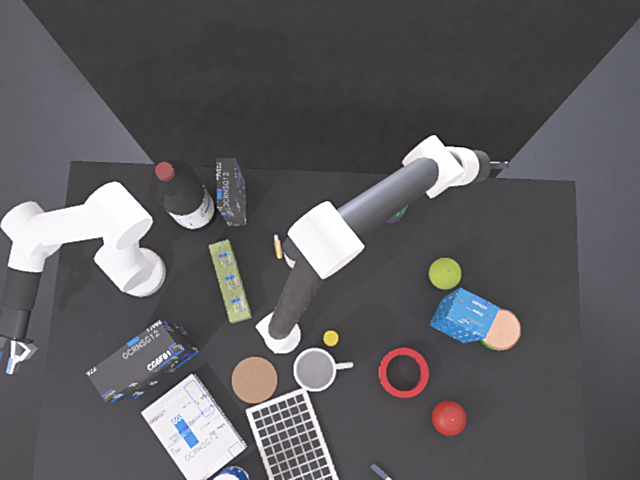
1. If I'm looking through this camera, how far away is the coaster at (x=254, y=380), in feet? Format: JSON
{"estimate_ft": 4.5}
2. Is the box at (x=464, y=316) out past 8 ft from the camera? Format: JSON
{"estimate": false}
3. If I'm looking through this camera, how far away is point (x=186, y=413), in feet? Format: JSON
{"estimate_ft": 4.4}
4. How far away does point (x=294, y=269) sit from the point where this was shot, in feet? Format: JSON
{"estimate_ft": 2.7}
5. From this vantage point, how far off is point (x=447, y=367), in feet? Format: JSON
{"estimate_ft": 4.5}
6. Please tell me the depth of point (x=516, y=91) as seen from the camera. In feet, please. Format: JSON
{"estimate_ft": 5.0}
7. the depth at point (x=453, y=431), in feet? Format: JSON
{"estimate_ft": 4.3}
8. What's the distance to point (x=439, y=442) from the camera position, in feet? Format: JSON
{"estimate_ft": 4.4}
